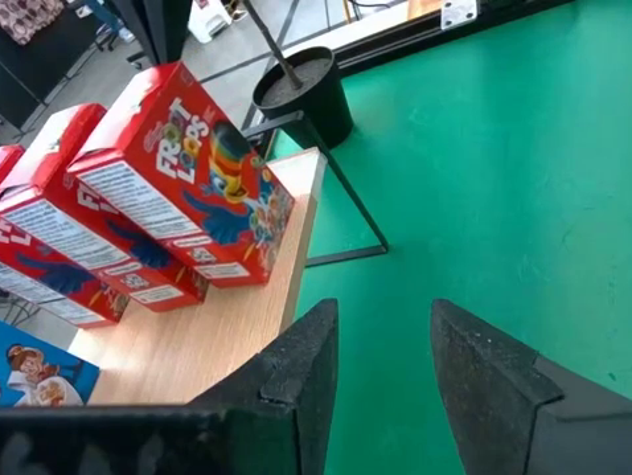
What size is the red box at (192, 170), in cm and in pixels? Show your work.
Physical size ≈ 12.2 cm
Edges: (112, 106), (279, 240)
Size in pixels = √((279 - 112)² + (240 - 106)²) = 214 px
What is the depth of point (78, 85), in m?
4.605
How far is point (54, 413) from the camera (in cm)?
3.5
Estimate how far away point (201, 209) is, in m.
0.228
